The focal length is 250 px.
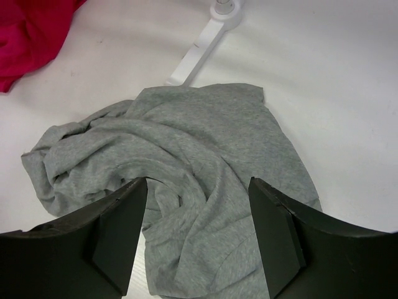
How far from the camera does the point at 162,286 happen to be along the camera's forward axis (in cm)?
32.8

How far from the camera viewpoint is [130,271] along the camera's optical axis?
0.116 metres

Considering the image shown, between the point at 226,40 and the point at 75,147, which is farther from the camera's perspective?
the point at 226,40

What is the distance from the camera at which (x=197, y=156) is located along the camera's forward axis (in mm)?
345

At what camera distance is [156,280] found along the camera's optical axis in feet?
1.087

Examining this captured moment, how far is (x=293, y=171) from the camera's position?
338mm

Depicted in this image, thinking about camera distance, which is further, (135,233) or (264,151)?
(264,151)

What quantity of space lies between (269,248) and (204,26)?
0.457 metres

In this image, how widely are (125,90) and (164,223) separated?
0.849ft

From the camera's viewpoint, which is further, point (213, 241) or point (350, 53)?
point (350, 53)

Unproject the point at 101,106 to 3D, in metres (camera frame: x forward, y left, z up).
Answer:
(0.461, 0.179, 0.078)

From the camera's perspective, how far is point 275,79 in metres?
0.411

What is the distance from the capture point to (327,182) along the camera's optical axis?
0.350 meters

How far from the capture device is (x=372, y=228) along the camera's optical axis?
324 mm

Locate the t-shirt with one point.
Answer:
[205,149]

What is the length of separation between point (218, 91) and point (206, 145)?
93mm

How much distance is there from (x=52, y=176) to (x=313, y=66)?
447 millimetres

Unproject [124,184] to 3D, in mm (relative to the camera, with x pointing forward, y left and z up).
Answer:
(362, 108, -53)
